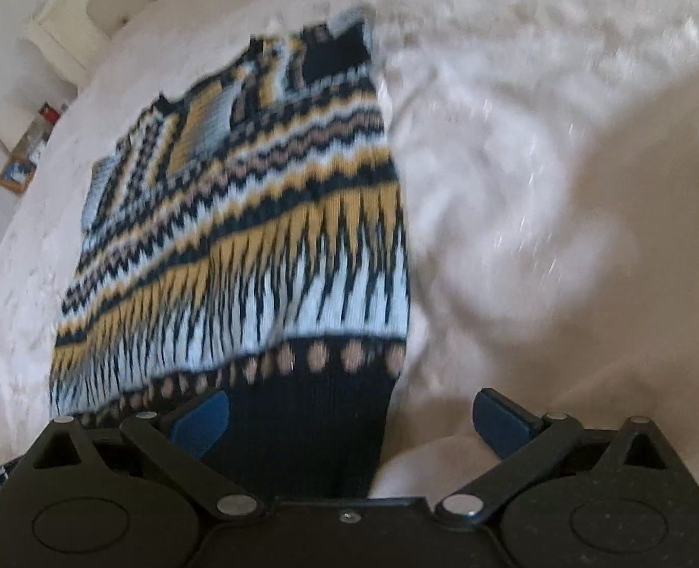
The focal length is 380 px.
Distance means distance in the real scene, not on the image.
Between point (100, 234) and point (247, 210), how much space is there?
0.837 ft

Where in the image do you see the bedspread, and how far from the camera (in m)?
[552, 199], 0.166 m

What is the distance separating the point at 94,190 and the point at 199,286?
335 millimetres

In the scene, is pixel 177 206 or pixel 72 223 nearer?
pixel 177 206

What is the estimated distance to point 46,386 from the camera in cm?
30.5

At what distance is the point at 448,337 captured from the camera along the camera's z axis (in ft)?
0.531

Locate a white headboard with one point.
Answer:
(65, 23)

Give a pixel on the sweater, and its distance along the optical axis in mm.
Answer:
(244, 224), 243 mm

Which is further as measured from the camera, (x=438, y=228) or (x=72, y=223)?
(x=72, y=223)

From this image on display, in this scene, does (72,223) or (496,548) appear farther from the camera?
(72,223)

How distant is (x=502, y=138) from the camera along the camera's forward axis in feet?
0.633

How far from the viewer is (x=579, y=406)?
5.00 inches

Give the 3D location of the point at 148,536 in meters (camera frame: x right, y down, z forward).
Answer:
(-0.031, 0.037, 0.042)

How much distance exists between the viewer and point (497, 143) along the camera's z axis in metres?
0.193

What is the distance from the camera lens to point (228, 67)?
0.427 metres

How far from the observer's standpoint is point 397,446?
15.2cm

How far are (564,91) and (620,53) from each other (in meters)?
0.068

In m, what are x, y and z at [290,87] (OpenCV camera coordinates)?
(-0.053, -0.176, 0.307)

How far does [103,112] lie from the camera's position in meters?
0.666

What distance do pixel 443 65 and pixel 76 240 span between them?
1.552 ft
